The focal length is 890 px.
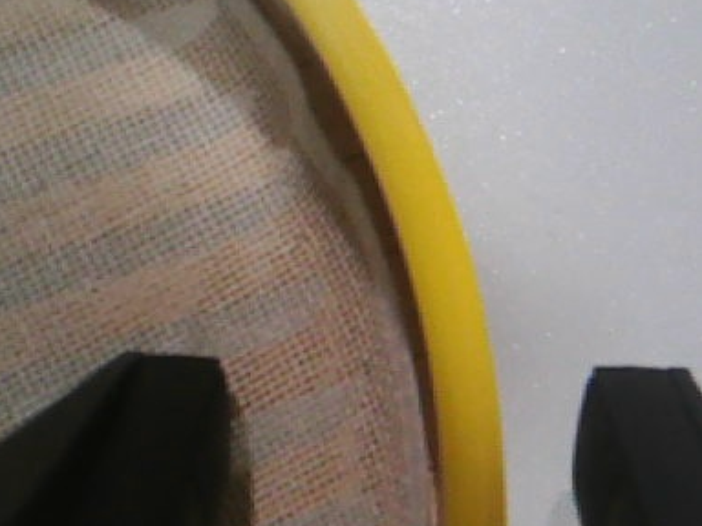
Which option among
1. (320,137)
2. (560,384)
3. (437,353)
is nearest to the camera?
(437,353)

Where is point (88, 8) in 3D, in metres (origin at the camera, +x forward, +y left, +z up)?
(0.134, 0.039, 0.038)

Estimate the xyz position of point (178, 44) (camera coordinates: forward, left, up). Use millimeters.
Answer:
(133, 25, 32)

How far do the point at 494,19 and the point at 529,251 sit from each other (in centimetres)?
4.4

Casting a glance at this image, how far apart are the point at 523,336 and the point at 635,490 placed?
7.1 cm

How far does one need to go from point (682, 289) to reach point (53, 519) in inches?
4.55

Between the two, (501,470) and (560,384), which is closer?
(501,470)

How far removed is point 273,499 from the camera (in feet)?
0.446

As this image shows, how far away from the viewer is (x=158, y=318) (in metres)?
0.136

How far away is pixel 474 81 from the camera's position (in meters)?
0.162

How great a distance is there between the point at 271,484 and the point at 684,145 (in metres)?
0.094

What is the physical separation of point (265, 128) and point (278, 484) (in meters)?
0.053

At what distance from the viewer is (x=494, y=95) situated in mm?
162

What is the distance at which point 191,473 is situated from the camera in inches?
3.69

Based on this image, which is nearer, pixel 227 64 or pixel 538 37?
pixel 227 64

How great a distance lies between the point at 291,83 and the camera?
0.413 feet

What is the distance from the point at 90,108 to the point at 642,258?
0.097 m

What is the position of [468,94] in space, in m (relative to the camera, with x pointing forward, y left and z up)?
(0.162, -0.022, 0.031)

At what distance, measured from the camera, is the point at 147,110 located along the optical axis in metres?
0.135

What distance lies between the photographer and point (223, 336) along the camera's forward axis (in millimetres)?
136

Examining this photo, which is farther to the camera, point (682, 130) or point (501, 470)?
point (682, 130)

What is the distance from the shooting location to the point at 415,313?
10.7 cm

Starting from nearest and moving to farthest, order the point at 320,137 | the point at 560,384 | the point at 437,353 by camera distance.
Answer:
the point at 437,353
the point at 320,137
the point at 560,384
